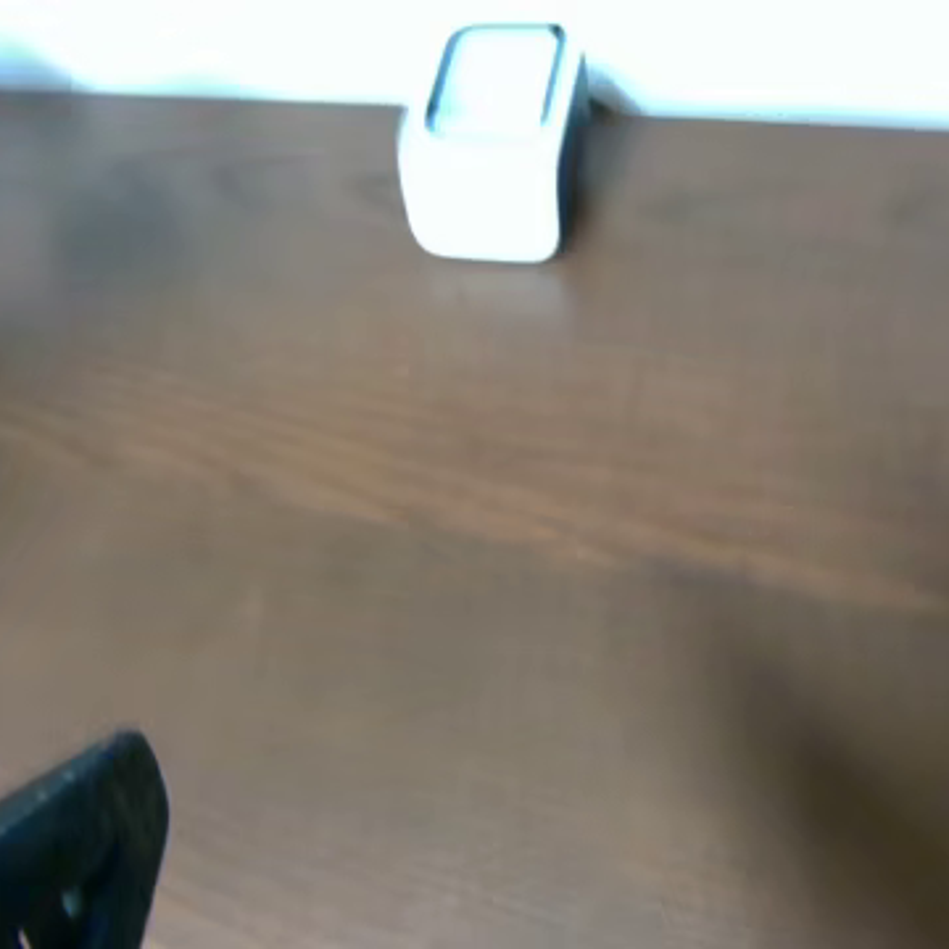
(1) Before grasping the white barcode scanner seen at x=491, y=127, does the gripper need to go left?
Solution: yes
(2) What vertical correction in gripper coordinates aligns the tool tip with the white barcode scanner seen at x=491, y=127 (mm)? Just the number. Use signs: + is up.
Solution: 49
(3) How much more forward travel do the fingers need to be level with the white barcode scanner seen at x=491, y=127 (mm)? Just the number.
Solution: 411
